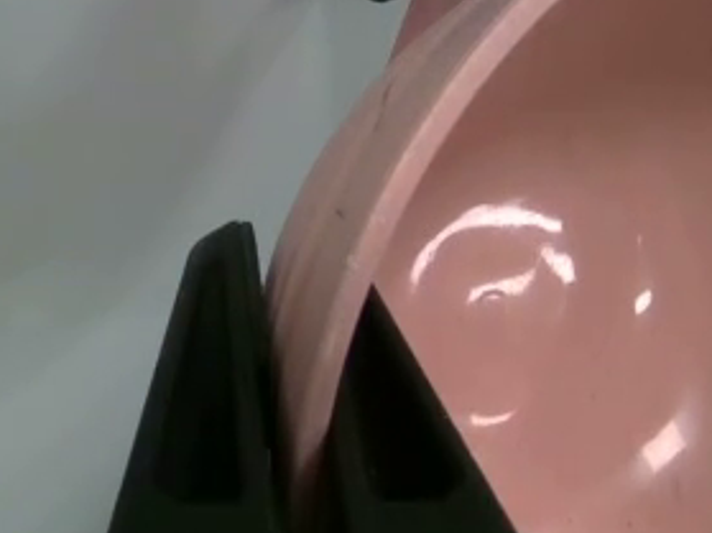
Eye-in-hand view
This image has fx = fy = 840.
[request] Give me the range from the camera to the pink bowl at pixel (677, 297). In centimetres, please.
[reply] 17.0
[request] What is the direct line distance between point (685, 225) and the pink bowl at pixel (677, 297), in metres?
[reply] 0.014
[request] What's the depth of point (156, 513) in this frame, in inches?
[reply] 3.0
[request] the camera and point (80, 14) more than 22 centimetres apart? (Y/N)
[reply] N
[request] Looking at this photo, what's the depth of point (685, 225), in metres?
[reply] 0.166
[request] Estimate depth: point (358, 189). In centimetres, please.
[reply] 9.1
